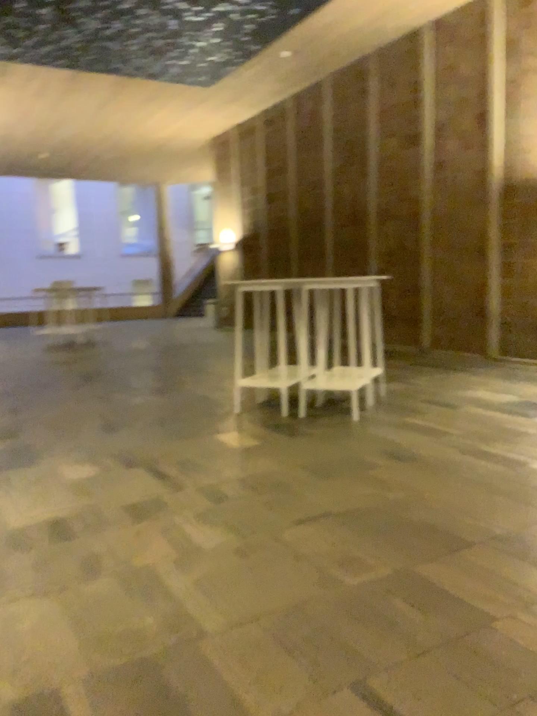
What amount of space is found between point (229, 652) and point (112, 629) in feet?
1.42

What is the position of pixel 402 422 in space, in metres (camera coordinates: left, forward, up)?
(-1.08, 4.79, -0.58)

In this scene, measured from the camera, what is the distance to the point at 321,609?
2.13 metres

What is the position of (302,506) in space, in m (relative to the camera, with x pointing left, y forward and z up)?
(-0.18, 3.12, -0.81)

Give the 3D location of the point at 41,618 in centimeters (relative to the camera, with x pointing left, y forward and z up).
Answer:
(80, 213, -95)

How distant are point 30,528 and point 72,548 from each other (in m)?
0.36

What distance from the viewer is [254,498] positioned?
3254mm

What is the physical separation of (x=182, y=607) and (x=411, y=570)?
0.91 metres

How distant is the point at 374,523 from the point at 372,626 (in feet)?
2.87

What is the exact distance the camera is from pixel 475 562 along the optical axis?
245 cm

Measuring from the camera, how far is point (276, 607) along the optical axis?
2.16 metres

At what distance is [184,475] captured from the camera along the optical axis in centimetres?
365

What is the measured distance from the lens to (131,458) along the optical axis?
3.99 meters

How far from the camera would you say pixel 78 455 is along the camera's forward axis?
4059 mm

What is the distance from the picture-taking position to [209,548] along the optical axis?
266 cm

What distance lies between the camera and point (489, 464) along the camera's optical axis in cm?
370
